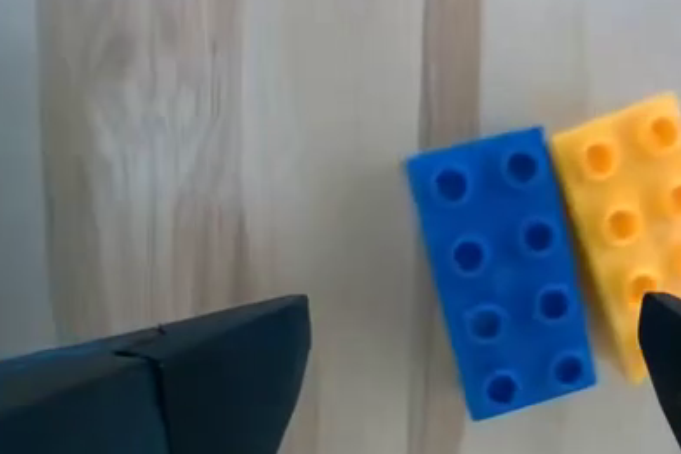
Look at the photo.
### To put a marker next to the yellow block at (x=650, y=227) on the side nearest the blue block at (x=499, y=268), should it go on the left or right of the yellow block at (x=650, y=227) in the photo?
Left.

### After swapping the yellow block at (x=650, y=227) with the blue block at (x=499, y=268), is the blue block at (x=499, y=268) on the right or left side of the yellow block at (x=650, y=227), as seen by the camera?
Right.

